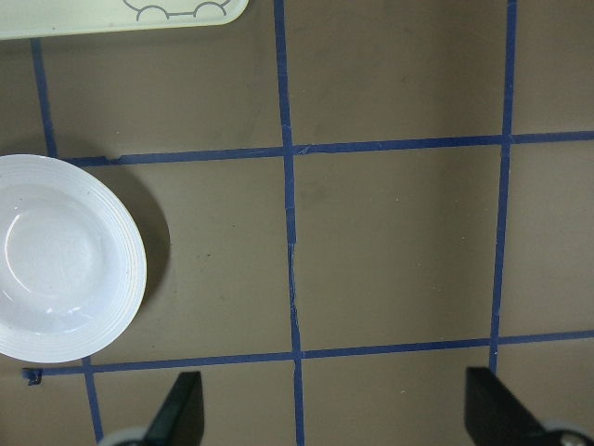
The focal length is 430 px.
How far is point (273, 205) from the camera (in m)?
0.472
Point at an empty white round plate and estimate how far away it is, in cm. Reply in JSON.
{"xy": [60, 269], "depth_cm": 47.0}
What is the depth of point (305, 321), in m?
0.503
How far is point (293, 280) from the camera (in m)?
0.492
